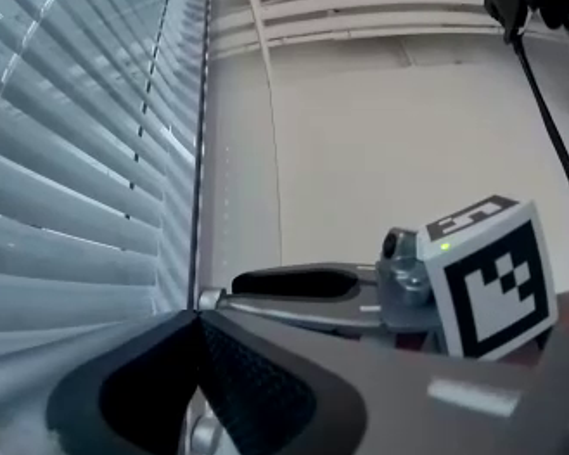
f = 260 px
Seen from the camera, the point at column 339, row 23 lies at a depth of 1413 millimetres.
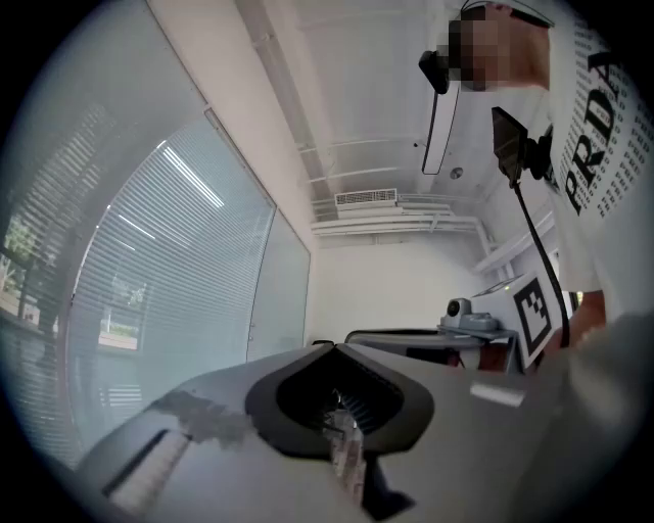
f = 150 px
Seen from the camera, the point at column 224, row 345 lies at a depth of 810 millimetres.
